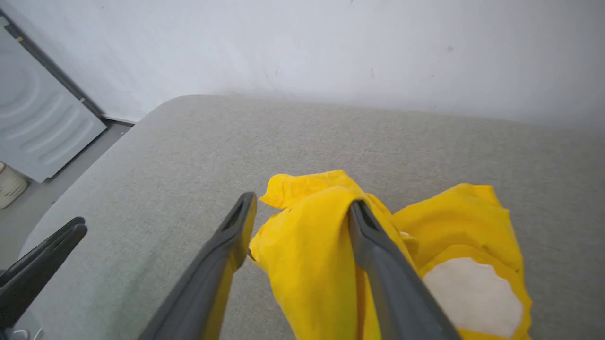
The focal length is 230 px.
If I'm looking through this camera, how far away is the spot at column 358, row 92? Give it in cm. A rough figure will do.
50 cm
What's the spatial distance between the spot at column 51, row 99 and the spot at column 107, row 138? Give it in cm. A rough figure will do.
33 cm
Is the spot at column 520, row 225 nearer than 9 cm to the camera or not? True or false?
false
